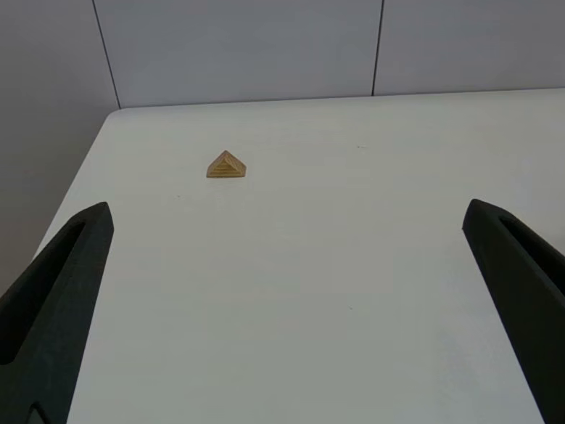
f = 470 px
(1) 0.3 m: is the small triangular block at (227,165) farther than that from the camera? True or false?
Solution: true
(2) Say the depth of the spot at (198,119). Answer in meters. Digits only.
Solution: 0.700
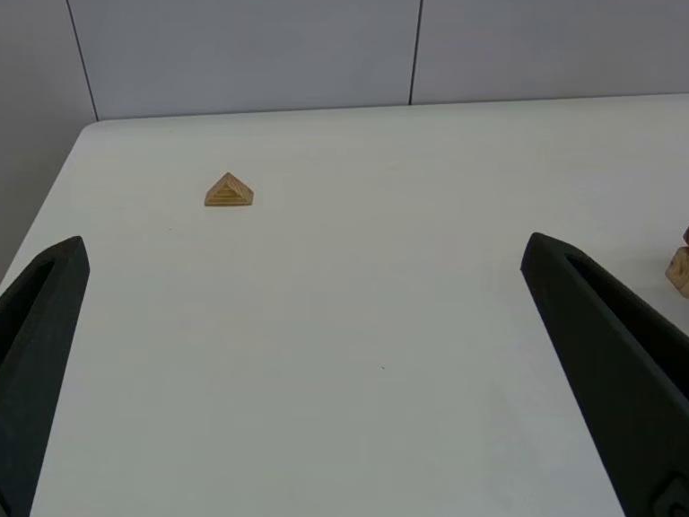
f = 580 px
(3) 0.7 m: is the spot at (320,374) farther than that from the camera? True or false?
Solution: false
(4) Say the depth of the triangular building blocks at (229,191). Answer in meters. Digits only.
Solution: 0.564
